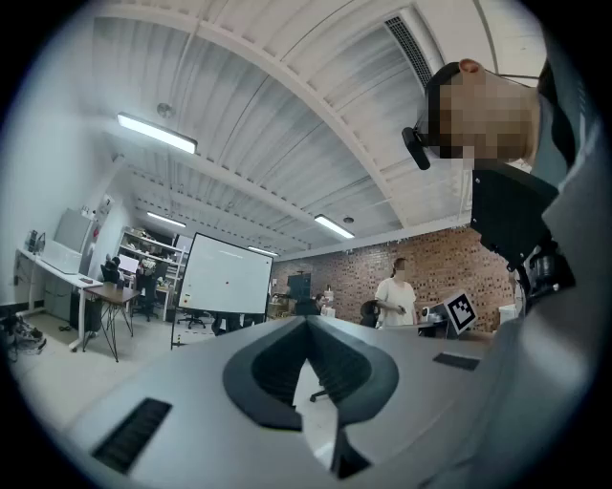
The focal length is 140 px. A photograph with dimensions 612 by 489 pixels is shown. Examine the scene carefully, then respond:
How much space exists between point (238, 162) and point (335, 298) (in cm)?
428.4

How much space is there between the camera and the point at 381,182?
2.19 meters

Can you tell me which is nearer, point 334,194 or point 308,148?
point 308,148

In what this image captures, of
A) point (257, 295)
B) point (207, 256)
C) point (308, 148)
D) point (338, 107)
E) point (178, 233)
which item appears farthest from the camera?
point (178, 233)

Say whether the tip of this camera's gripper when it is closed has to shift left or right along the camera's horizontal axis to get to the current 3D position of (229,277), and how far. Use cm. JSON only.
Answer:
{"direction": "left", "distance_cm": 115.0}

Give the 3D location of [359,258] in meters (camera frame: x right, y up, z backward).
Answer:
(1.499, -0.576, -4.122)

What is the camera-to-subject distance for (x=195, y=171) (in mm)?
2366

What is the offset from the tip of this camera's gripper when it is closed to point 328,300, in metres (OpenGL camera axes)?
(0.570, -1.733, -3.857)

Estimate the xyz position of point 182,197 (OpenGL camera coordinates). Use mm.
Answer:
(-3349, 1111, -3023)

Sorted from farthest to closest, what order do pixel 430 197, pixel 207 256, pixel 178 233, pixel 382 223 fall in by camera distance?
1. pixel 178 233
2. pixel 382 223
3. pixel 430 197
4. pixel 207 256

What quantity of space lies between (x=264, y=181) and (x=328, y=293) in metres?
3.41

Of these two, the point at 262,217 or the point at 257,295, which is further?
the point at 262,217

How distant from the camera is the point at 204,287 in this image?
5.261 ft

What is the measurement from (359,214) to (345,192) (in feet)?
3.14

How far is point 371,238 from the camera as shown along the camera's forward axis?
4.07 metres

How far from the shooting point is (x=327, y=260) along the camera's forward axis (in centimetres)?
491.8

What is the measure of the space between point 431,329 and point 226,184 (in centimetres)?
357.4

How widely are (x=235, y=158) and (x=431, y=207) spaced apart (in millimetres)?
4306

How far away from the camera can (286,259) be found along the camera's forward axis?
21.389ft

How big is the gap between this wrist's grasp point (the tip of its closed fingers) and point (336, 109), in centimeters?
209.5

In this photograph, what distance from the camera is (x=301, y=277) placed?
4.42 m

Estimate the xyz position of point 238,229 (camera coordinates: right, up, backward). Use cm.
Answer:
(-262.4, 35.1, -509.0)

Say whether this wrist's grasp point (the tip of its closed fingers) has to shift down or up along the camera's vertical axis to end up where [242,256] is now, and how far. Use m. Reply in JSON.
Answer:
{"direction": "down", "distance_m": 0.221}

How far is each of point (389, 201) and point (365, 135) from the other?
1.40 m

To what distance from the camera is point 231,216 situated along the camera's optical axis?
3.98m

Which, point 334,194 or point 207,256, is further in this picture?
point 334,194

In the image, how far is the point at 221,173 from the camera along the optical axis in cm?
226.4
